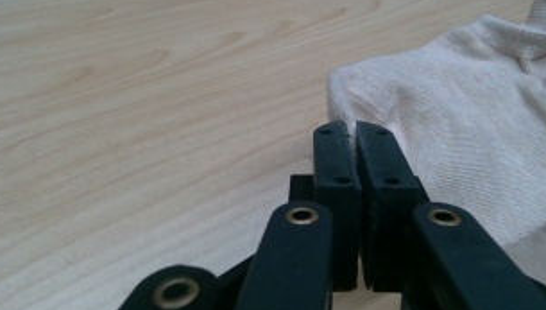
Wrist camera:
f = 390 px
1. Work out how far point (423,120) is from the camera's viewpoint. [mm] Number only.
107
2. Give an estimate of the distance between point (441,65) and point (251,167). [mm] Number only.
93
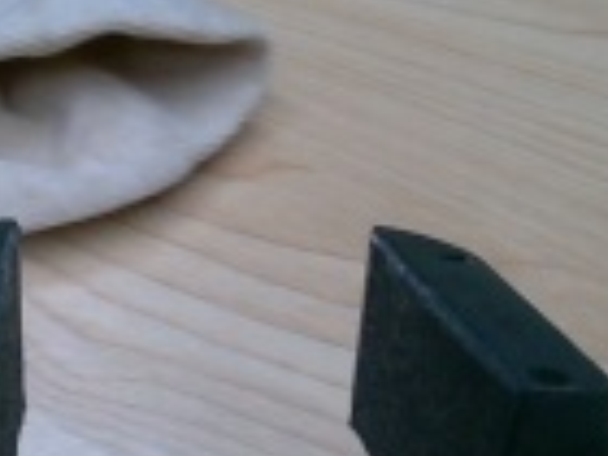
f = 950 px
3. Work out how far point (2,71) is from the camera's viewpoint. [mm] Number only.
200
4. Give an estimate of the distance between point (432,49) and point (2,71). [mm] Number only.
111
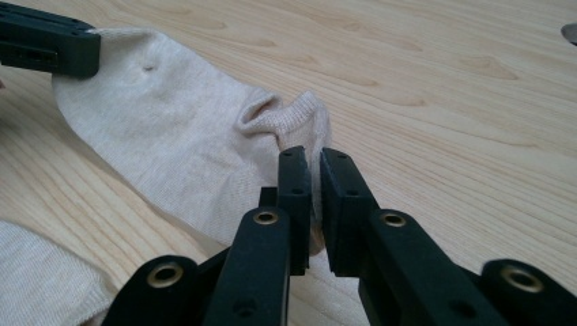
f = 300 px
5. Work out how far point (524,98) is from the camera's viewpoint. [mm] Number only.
188
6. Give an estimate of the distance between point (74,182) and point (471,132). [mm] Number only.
219
